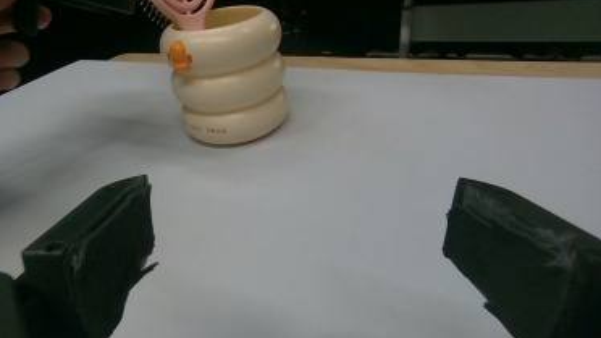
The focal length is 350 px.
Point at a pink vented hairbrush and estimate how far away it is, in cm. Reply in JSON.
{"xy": [183, 0], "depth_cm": 26.7}
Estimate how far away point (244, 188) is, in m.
0.260
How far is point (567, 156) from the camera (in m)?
0.236
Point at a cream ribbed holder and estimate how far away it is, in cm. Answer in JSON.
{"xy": [226, 62], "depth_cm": 26.5}
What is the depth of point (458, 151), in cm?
25.9
